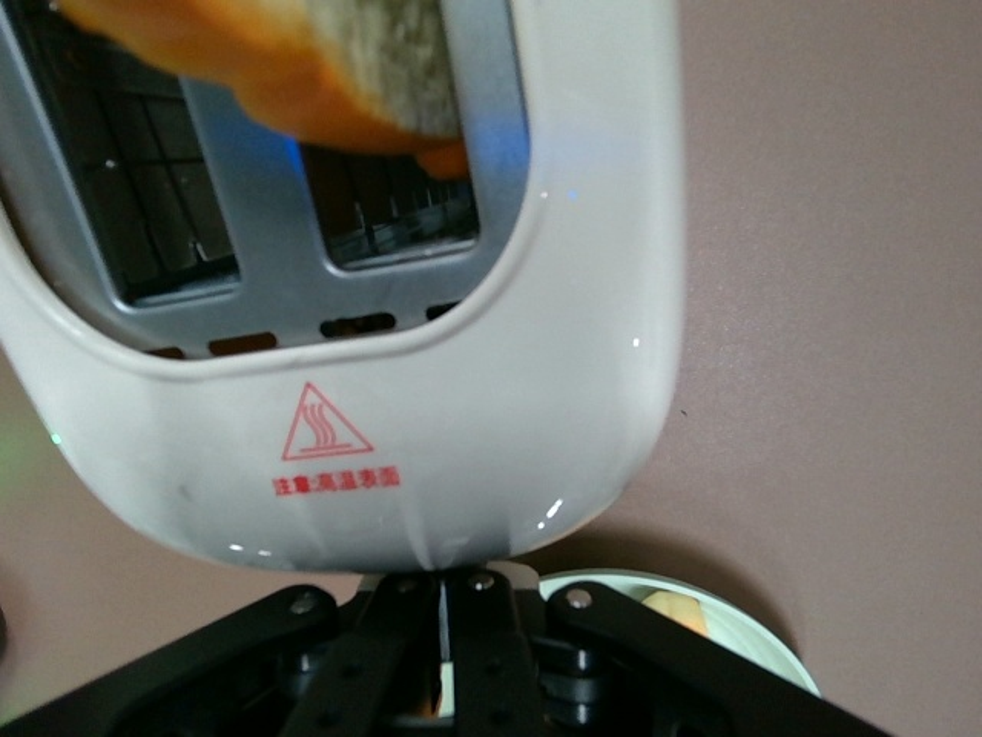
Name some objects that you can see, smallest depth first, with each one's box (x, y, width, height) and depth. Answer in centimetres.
1. orange bread: [60, 0, 406, 178]; 8.5 cm
2. white toaster: [0, 0, 684, 571]; 10.4 cm
3. white plate: [540, 570, 279, 126]; 27.8 cm
4. yellow food piece: [643, 591, 66, 46]; 27.8 cm

